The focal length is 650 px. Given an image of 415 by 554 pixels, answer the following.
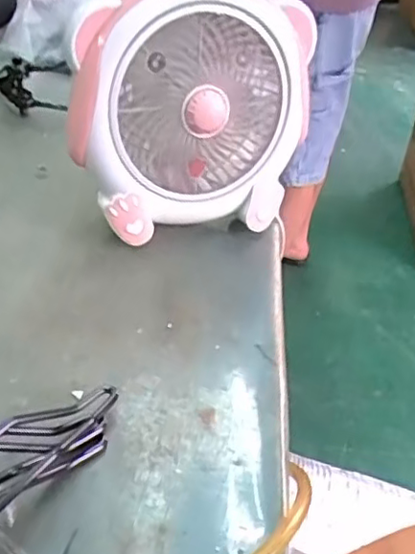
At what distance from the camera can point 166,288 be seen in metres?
0.648

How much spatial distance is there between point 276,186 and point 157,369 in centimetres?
28.2

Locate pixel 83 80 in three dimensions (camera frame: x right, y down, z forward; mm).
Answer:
(-112, -177, 597)

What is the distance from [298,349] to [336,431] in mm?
279

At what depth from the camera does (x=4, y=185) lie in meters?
0.755

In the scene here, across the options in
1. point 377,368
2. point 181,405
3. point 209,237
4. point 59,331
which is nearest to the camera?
point 181,405

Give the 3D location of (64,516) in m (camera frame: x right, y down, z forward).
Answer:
(-0.097, 0.163, 0.426)

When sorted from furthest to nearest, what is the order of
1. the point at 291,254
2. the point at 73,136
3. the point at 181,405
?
the point at 291,254 > the point at 73,136 > the point at 181,405

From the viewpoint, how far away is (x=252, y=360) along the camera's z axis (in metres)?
0.575

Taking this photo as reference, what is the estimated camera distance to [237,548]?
423mm

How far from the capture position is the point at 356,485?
3.423ft

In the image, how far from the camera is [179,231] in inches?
27.94

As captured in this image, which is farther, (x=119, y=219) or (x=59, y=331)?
(x=119, y=219)

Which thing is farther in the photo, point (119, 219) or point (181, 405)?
point (119, 219)

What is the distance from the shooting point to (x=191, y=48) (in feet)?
1.999

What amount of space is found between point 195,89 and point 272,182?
0.153m

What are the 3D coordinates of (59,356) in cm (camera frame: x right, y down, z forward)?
(-13.0, 6.9, 56.0)

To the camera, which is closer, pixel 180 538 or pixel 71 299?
pixel 180 538

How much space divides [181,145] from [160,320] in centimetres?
18.2

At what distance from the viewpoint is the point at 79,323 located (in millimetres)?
589

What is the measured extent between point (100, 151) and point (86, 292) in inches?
5.36

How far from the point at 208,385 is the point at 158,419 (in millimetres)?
57

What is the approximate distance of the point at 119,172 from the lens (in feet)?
2.098
